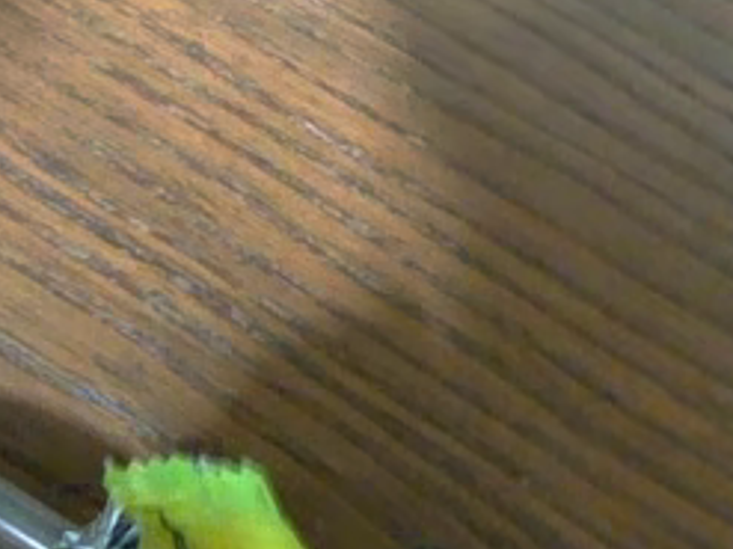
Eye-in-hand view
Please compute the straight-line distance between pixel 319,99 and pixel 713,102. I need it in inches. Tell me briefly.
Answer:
About 2.5 inches.
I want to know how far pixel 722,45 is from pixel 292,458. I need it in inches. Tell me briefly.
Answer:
They're about 3.8 inches apart.
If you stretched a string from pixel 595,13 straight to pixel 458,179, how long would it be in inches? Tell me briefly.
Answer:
Close to 1.5 inches.
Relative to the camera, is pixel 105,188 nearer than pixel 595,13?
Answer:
Yep.
